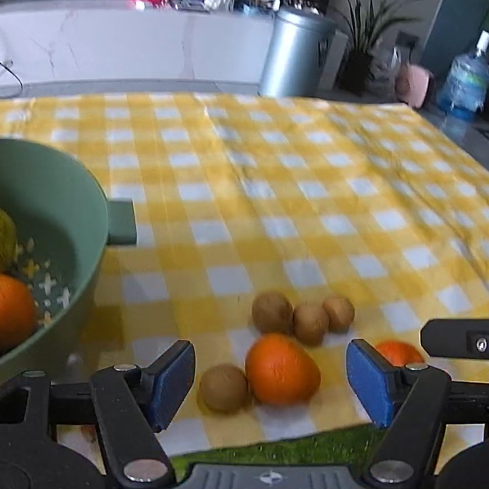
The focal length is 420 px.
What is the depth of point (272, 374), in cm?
21.7
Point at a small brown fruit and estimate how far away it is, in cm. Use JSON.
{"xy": [338, 308], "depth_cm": 28.9}
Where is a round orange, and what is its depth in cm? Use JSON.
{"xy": [282, 374], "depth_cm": 21.6}
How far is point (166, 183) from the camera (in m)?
0.383
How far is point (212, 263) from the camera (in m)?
0.318
